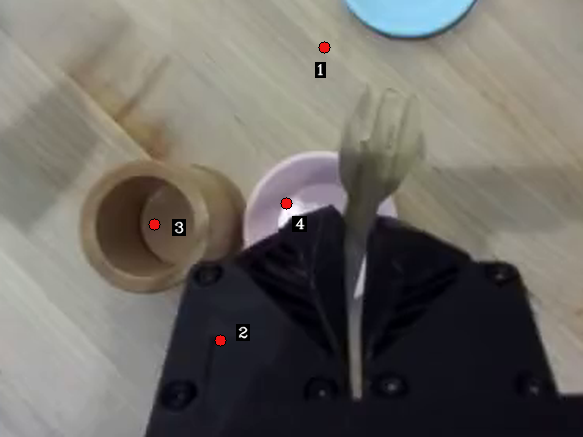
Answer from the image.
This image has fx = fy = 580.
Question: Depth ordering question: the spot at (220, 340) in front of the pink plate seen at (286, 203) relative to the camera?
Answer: Yes.

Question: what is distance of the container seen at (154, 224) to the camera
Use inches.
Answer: It's about 12.0 in away.

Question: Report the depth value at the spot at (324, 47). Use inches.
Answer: 12.0 in or so.

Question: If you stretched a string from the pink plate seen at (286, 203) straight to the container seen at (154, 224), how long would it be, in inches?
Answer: roughly 2.7 in

